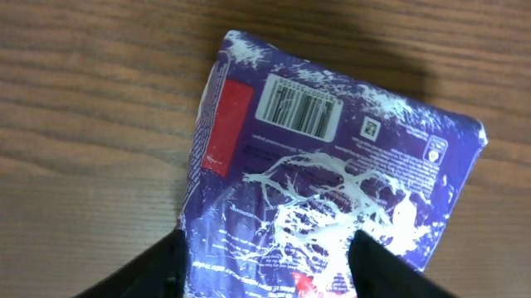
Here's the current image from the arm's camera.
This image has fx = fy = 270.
Which way to the barcode located at x=300, y=108 from the tool tip, left or right?
right

How far ahead, along the approach direction, is the barcode located at x=300, y=108 from the gripper fingers? (Unit: inches) Digits only.
1.1

